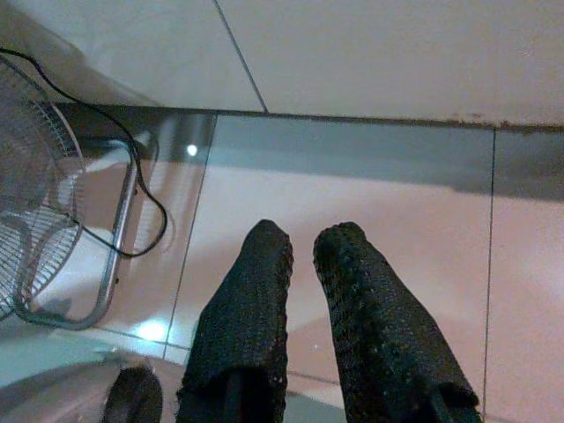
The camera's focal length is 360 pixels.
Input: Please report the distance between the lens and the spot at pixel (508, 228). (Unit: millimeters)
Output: 603 millimeters
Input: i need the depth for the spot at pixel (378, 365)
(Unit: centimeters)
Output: 6 centimeters
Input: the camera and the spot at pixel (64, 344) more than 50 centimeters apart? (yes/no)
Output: Yes
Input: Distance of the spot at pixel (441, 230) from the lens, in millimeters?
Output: 629 millimeters
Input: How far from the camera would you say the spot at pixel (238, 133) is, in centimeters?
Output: 77 centimeters
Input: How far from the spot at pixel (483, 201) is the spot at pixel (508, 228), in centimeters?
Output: 6 centimeters
